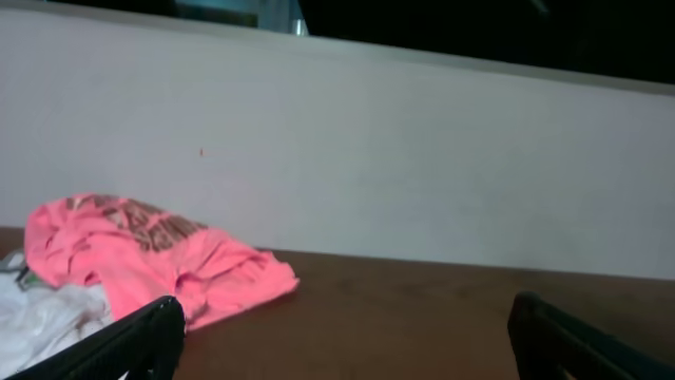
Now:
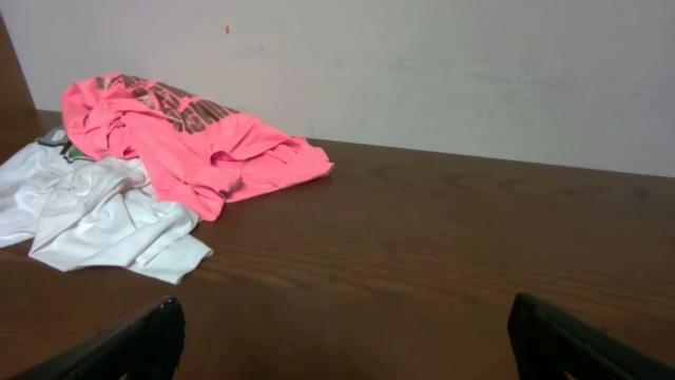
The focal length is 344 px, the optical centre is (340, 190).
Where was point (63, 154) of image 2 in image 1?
[18, 281]
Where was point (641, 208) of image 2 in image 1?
[587, 311]
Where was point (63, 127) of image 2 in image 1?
[23, 251]
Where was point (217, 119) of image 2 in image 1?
[186, 236]
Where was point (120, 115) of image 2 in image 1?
[86, 236]
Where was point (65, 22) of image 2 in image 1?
[44, 146]
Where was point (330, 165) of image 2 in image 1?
[296, 281]
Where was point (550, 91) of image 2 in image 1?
[493, 203]
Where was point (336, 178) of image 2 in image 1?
[302, 294]
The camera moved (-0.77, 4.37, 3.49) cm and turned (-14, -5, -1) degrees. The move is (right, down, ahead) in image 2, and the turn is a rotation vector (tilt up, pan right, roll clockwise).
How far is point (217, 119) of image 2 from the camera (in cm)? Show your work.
In image 1: (186, 236)
Lens distortion: small
Corrected for the turn = (186, 236) rotated by (14, 5, 1) degrees = (221, 149)
Parallax in y = 149 - 119 = 30 px
Pixels from centre = 149 - 190 = -41 px
Depth = (focal length · move down - pixels from centre · move ahead) / parallax = (344 · 4.37 - (-41) · 3.49) / 30 = (1503.28 - (-143.09)) / 30 = 1646.37 / 30 = 54.9 cm
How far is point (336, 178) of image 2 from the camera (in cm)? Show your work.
In image 1: (302, 294)
Lens distortion: small
Corrected for the turn = (302, 294) rotated by (14, 5, 1) degrees = (332, 206)
Parallax in y = 206 - 178 = 28 px
Pixels from centre = 206 - 190 = 16 px
Depth = (focal length · move down - pixels from centre · move ahead) / parallax = (344 · 4.37 - 16 · 3.49) / 28 = (1503.28 - 55.84) / 28 = 1447.44 / 28 = 51.7 cm
